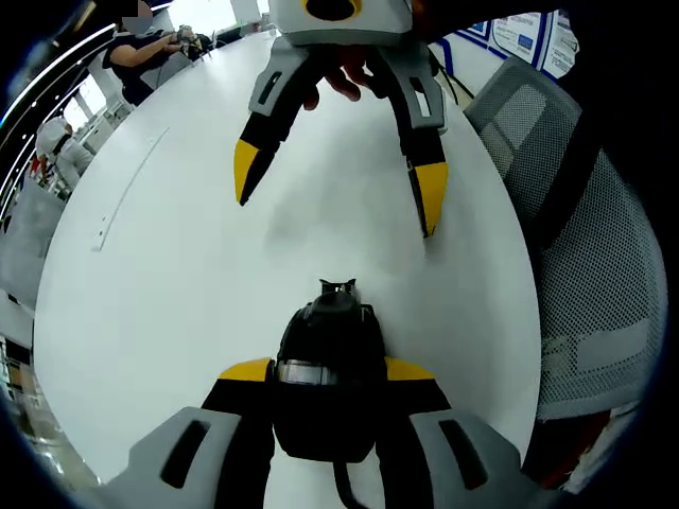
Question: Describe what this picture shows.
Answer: A gripper with yellow-tipped jaws holds a black object with a silver band over a white table, while a similar gripper with a hand behind it reaches in from the top and people are visible in the background.

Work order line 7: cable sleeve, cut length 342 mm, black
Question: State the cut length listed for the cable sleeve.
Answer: 342 mm

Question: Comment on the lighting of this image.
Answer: Brightly lit, with dark edges

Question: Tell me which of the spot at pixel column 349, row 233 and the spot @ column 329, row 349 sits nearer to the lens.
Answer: The spot @ column 329, row 349.

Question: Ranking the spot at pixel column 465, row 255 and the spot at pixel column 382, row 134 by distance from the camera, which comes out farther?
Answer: The spot at pixel column 382, row 134.

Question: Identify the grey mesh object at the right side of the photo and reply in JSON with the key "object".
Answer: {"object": "chair"}

